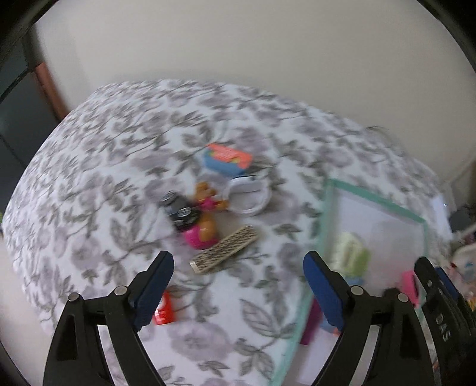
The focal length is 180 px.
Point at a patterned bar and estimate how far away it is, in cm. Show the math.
Location: (225, 252)
Endpoints: (193, 269), (254, 229)
Size in pixels = sqrt((254 - 193)^2 + (269 - 229)^2) = 73 px
Real size: about 8.4 cm
Depth = focal length * real size / size in pixels = 180 * 8.4 / 73 = 20.7 cm
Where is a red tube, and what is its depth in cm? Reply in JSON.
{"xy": [164, 309], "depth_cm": 16.3}
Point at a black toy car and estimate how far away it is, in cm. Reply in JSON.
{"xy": [178, 209], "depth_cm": 19.1}
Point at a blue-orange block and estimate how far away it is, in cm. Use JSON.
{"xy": [228, 159], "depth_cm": 25.3}
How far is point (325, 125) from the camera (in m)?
0.325
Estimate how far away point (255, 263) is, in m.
0.207
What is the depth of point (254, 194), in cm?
24.9
